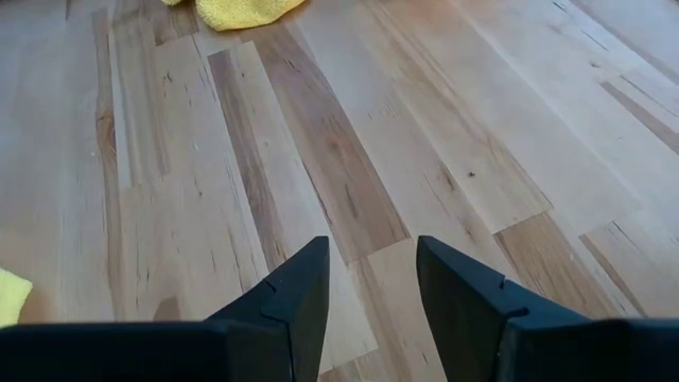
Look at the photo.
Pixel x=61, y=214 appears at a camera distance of 25cm.
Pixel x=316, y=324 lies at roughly 8cm from the camera.
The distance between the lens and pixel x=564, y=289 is 19cm.
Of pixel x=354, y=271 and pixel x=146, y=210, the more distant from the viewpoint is pixel x=146, y=210.
